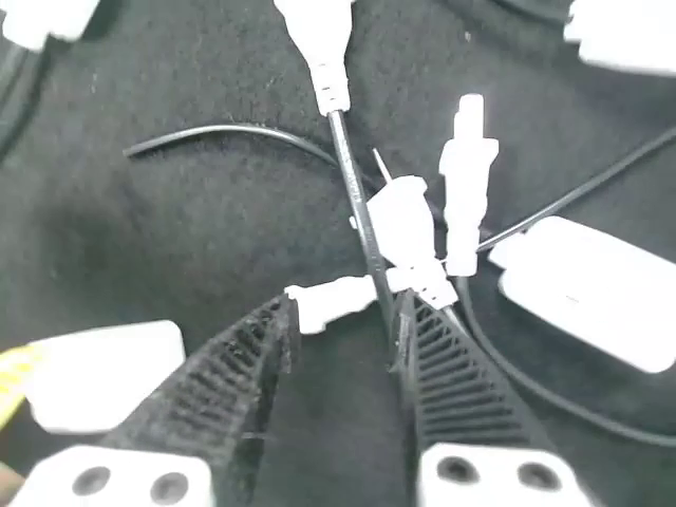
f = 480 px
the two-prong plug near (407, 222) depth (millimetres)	149
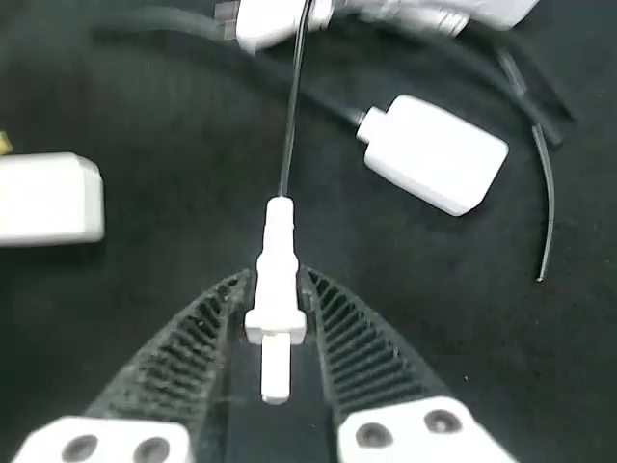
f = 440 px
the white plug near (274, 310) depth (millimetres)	118
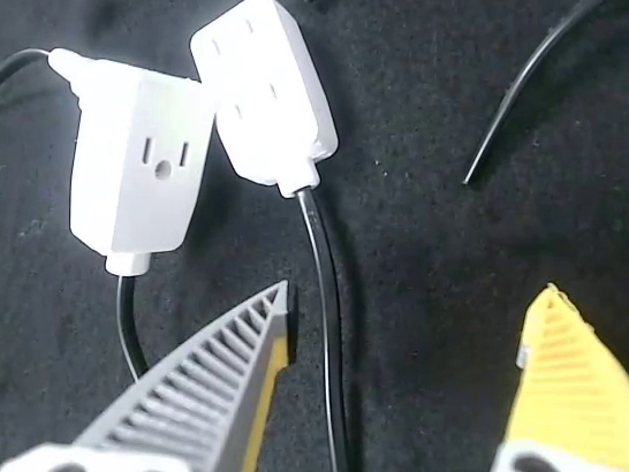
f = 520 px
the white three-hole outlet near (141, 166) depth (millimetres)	147
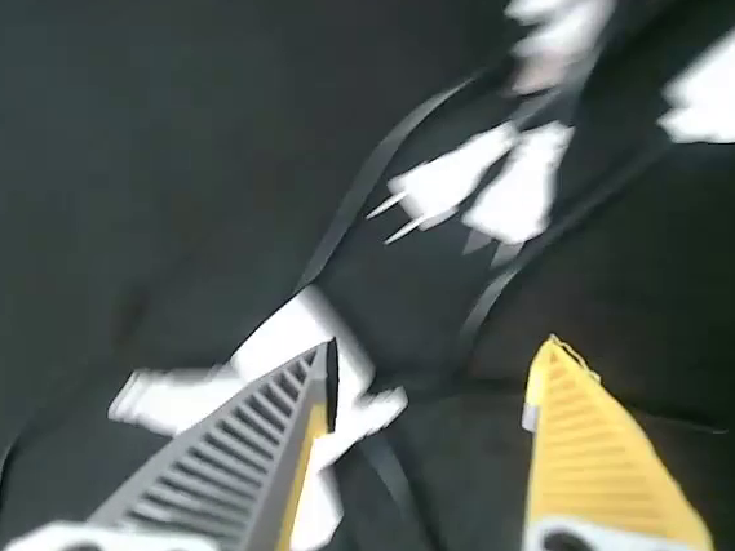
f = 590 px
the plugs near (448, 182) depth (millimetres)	231
